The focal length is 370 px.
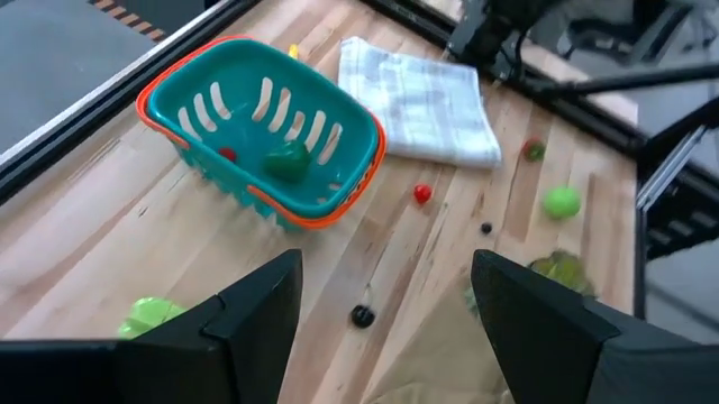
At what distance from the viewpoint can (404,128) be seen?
1.714 feet

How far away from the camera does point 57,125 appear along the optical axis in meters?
0.396

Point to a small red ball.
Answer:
(228, 156)

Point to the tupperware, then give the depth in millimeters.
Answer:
(180, 101), 397 millimeters

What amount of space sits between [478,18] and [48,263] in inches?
29.31

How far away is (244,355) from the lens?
0.210 ft

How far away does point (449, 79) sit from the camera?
1.983 feet

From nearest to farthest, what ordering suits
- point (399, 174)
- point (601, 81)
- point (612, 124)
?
point (399, 174) → point (601, 81) → point (612, 124)

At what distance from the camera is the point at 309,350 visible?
0.377 meters

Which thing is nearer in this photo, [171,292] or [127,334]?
[127,334]

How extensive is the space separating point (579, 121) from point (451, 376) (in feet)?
1.803

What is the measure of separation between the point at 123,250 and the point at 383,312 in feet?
0.934

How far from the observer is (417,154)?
52.3 centimetres

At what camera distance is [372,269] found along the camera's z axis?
438 mm

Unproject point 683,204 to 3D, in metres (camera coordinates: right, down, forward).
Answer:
(0.641, -0.001, 0.717)

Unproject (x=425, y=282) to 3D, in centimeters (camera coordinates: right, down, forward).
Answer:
(7.8, 9.5, 44.9)

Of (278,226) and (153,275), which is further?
(278,226)

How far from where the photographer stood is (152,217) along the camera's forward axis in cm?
39.3

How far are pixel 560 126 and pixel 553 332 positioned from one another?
0.712 m
